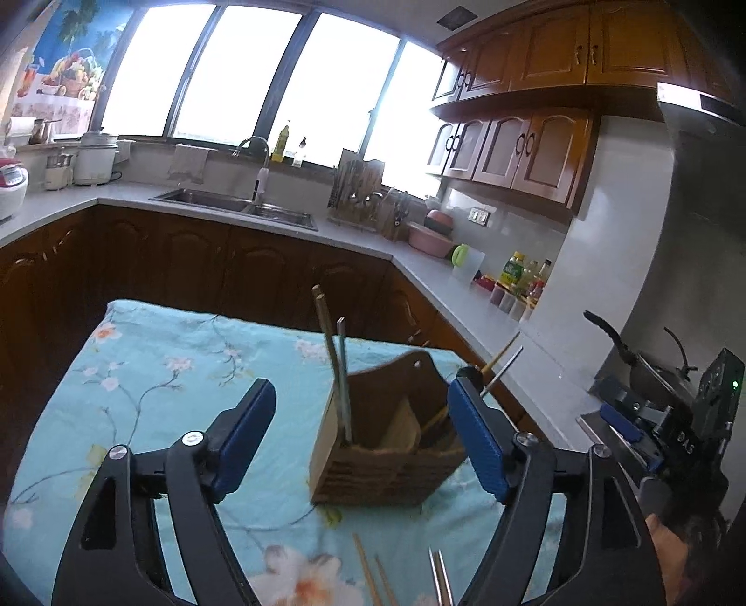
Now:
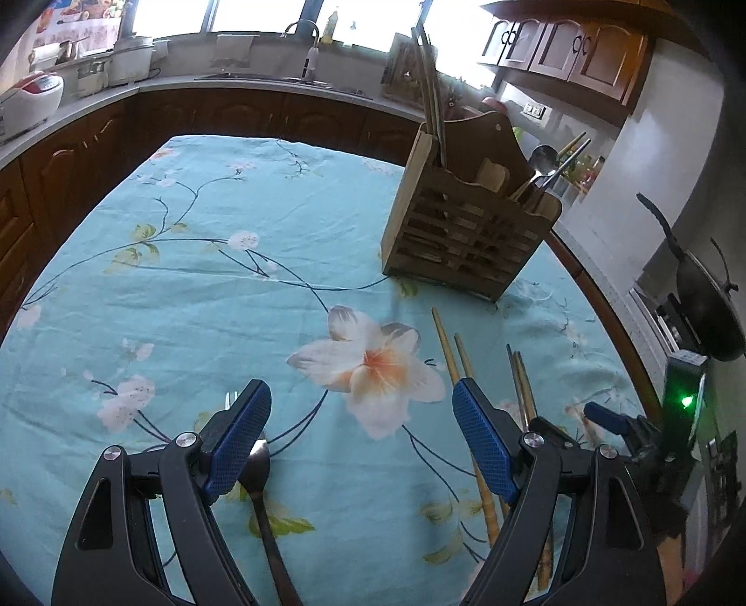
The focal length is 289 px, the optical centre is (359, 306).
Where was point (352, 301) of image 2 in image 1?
[283, 538]
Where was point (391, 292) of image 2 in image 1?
[317, 524]
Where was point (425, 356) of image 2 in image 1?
[347, 577]
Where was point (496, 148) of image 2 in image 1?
[415, 385]
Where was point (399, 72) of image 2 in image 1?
[345, 195]
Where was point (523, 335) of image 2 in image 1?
[446, 530]
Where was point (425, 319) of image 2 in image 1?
[347, 545]
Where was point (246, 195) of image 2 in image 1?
[183, 413]
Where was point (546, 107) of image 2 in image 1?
[490, 212]
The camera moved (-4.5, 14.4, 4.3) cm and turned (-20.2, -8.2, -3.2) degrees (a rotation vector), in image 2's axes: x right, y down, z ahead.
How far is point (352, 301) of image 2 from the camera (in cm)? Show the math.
In image 1: (283, 538)
Lens distortion: too large to triangulate
Estimated depth ≈ 24.3 cm
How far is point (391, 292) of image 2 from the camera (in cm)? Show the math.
In image 1: (317, 524)
Lens distortion: too large to triangulate
Estimated depth ≈ 26.5 cm
